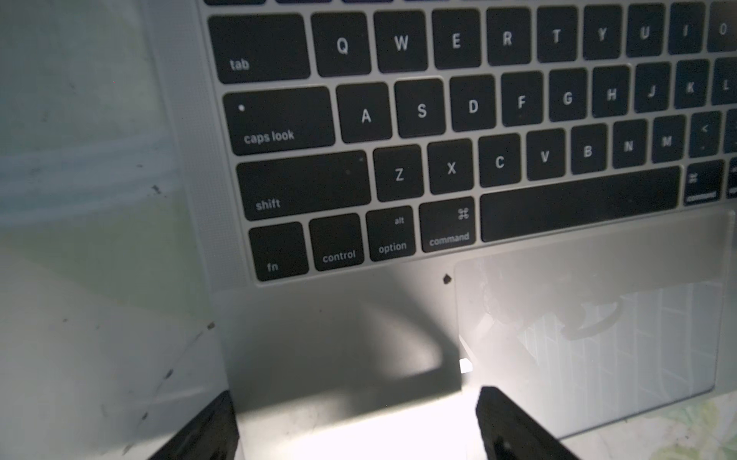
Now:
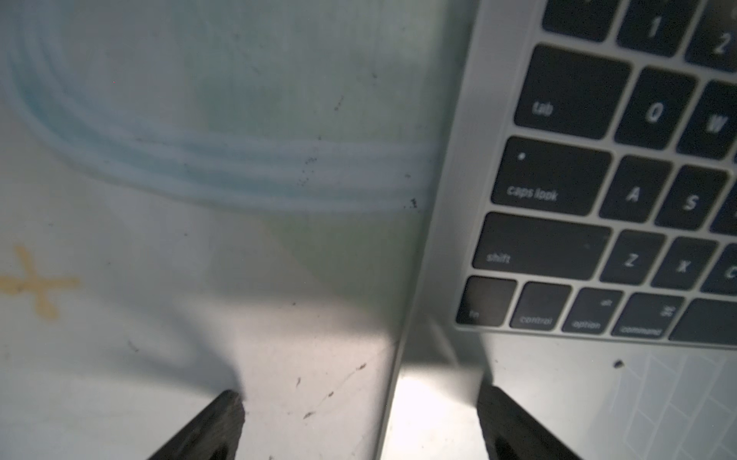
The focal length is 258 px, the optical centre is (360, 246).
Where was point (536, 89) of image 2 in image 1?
[226, 51]
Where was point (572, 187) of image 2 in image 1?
[304, 123]
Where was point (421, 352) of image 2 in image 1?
[238, 322]
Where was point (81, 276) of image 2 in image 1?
out of view
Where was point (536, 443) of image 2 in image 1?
on the gripper
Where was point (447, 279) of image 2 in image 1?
[230, 238]
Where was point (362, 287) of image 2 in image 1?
[153, 272]
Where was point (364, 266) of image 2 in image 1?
[147, 249]
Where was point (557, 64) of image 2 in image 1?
[235, 27]
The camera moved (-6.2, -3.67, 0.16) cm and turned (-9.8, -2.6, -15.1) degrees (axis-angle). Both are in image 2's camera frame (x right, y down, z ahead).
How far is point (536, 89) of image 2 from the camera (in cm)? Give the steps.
Same point in image 1: (226, 51)
Lens distortion: small, but non-square pixels can throw off triangulation
Depth ≈ 6.4 cm
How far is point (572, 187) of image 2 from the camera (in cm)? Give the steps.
Same point in image 1: (304, 123)
Lens distortion: small
With the camera's turn undone = (304, 123) rotated by (9.8, 2.6, 15.1) degrees = (354, 54)
Disparity in x = 354 - 572 = -218 px
Pixels from centre = 354 - 360 = -6 px
Depth = (focal length * move right - pixels from centre * move ahead) / disparity = (258 * (-6.2) - (-6) * 0.16) / (-218) = (-1599.6 - (-0.96)) / (-218) = -1598.64 / (-218) = 7.3 cm
